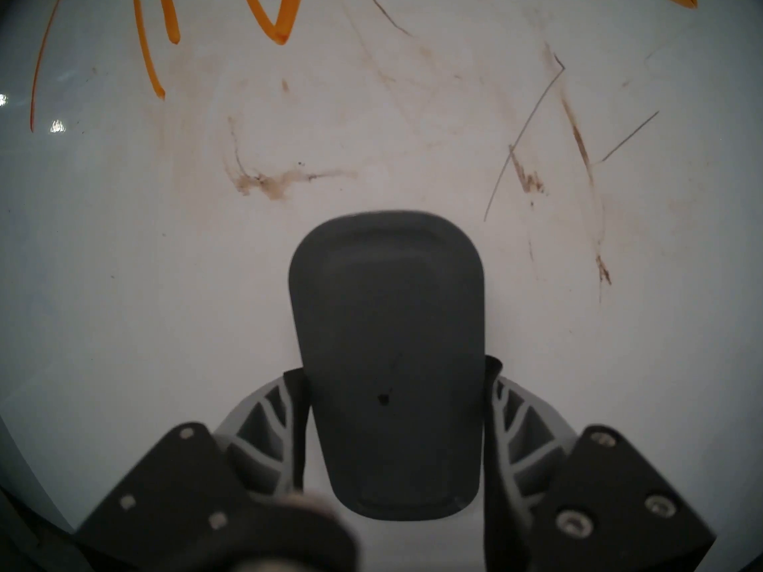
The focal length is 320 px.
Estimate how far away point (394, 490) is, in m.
0.111
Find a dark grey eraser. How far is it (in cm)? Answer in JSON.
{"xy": [387, 332], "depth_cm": 9.4}
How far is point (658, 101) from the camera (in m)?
0.092
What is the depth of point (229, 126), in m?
0.101
